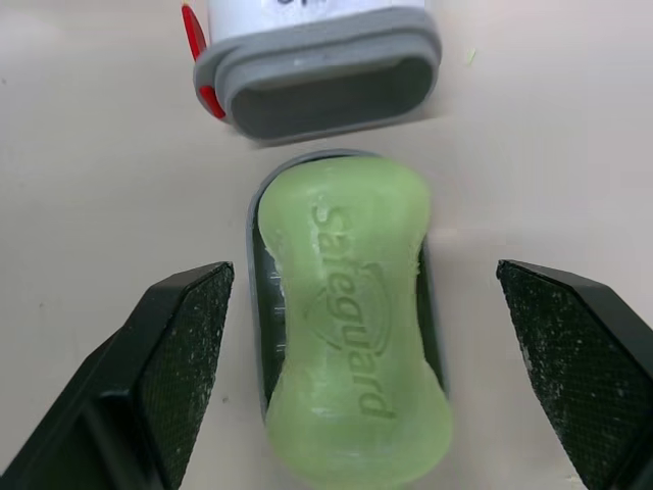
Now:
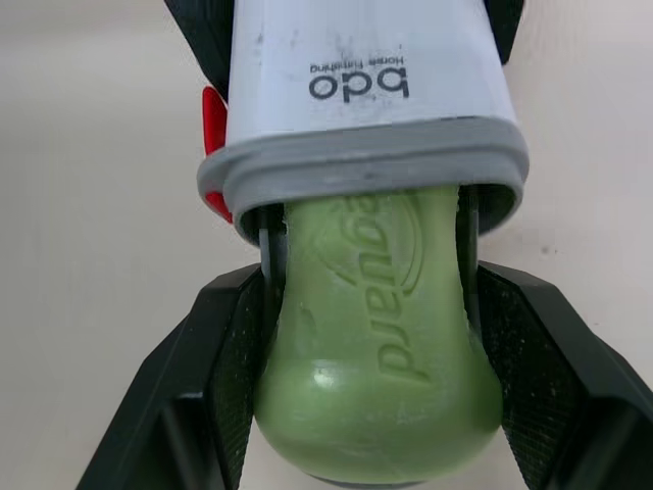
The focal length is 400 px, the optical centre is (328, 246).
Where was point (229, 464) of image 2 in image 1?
on the gripper
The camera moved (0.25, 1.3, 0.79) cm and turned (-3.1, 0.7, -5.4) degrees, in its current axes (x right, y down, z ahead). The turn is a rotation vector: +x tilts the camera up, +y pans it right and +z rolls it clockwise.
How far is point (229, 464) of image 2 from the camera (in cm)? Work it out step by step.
Same point in image 1: it moves with the camera, so can't triangulate
Estimated depth: about 6.7 cm
